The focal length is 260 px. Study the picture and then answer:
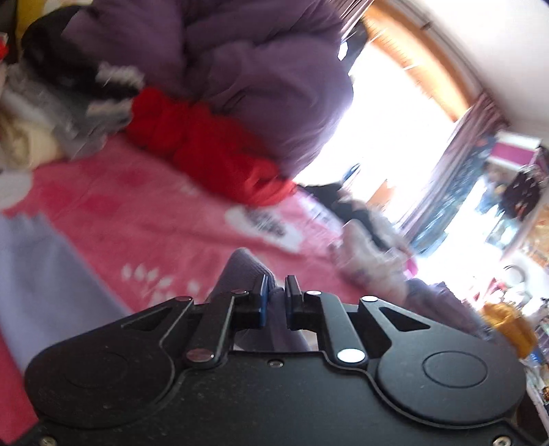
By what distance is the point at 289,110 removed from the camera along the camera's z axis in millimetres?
521

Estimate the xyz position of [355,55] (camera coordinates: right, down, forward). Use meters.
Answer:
(0.911, -1.903, 2.384)

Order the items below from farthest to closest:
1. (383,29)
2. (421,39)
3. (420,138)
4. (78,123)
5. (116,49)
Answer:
(420,138) → (383,29) → (421,39) → (116,49) → (78,123)

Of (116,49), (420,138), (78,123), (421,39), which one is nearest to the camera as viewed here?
(78,123)

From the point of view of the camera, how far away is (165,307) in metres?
0.084

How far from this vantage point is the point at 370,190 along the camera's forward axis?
3.586 metres

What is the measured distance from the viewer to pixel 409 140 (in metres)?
3.244

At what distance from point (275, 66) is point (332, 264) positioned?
474 mm

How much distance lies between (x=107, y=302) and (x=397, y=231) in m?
1.313

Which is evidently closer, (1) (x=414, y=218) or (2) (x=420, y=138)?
(1) (x=414, y=218)

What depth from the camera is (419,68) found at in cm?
259.3

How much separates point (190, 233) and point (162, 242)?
5.7 centimetres

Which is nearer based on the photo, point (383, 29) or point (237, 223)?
point (237, 223)

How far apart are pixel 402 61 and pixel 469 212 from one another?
2321 mm

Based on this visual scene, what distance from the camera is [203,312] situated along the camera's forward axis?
8.6 cm

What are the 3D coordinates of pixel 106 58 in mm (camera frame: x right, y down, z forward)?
(-345, -331, 352)

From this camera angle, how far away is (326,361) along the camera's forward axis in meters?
0.061

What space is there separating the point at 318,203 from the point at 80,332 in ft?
3.772

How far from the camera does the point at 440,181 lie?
6.933ft

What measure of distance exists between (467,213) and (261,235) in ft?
7.188

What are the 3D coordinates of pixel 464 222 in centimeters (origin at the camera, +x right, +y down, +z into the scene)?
(167.6, 0.7, 183.4)

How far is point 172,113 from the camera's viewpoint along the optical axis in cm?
46.9

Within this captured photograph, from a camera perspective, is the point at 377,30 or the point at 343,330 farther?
the point at 377,30
